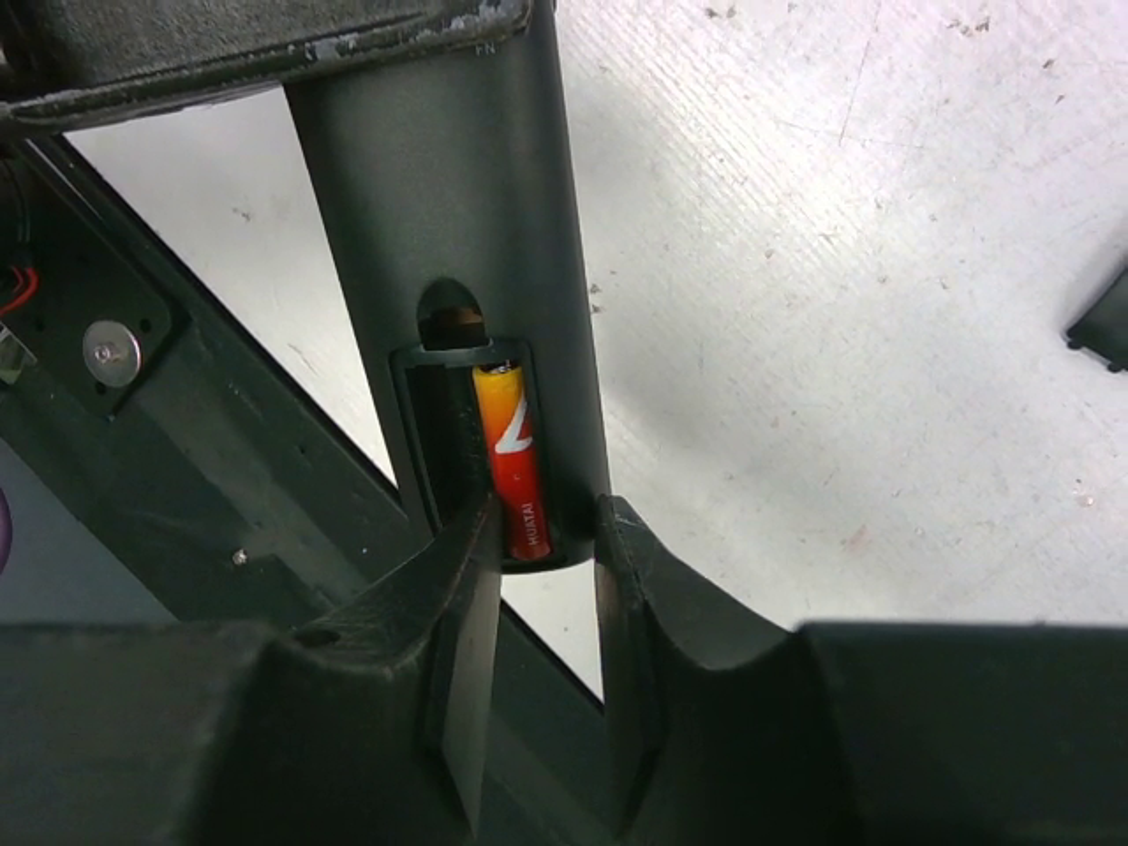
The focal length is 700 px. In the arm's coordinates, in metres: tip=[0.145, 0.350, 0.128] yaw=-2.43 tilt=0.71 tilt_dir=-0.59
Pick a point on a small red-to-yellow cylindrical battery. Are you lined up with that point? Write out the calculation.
Small red-to-yellow cylindrical battery: pixel (499, 386)
Going straight down, the gripper lands at: (546, 508)
Error right in the image ~ -0.006 m
Error up in the image ~ 0.028 m
Image right, in the arm's axes = (cos(yaw), sin(yaw)) = (cos(-2.43), sin(-2.43)) = (-0.757, -0.653)
Image up, in the arm's axes = (-sin(yaw), cos(yaw)) = (0.653, -0.757)
Move = error right * image right + error up * image up = -0.006 * (-0.757, -0.653) + 0.028 * (0.653, -0.757) = (0.023, -0.017) m
Target = tip + move = (0.145, 0.350) + (0.023, -0.017) = (0.168, 0.333) m
Distance to move = sqrt(0.023**2 + (-0.017)**2) = 0.029 m
Lined up (within 0.02 m)? 0.029 >= 0.02, so no
